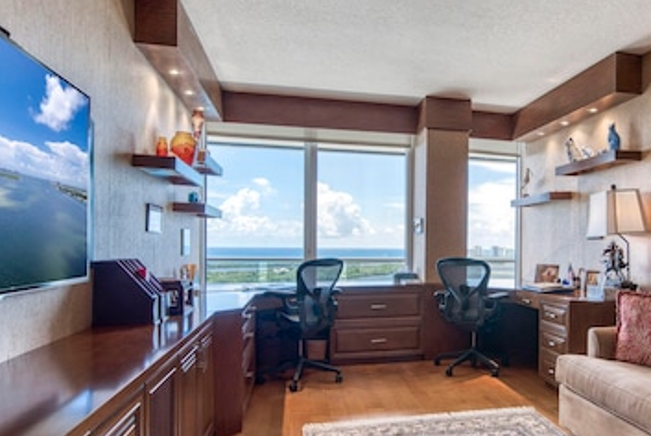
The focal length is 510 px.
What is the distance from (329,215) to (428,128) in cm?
147

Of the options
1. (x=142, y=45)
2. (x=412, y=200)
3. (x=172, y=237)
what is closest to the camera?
(x=142, y=45)

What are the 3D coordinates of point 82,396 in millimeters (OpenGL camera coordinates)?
(-604, -462, -1443)

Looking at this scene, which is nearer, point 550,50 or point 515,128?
point 550,50

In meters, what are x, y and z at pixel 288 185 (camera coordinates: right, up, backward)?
(-0.34, 0.34, -5.73)

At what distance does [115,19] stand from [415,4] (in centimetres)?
167

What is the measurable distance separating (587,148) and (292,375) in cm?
328

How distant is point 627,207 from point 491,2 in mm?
1722

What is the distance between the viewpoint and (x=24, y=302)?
202cm

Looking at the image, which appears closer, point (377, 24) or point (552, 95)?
point (377, 24)

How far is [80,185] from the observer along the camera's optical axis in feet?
7.57

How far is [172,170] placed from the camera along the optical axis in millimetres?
3183

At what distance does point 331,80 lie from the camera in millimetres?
4739

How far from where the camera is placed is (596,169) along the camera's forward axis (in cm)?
406

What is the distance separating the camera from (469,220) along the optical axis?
5681 millimetres

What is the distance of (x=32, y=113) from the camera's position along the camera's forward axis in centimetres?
192

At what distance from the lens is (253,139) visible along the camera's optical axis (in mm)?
5688

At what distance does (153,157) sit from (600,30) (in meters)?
2.94

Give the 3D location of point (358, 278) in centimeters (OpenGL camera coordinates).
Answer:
(41, -68, -577)

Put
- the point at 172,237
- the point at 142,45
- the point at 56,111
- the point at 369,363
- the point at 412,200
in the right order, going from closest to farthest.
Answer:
1. the point at 56,111
2. the point at 142,45
3. the point at 172,237
4. the point at 369,363
5. the point at 412,200

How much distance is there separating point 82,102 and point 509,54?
2.93m

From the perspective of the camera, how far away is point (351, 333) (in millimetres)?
4829

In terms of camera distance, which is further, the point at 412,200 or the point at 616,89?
the point at 412,200
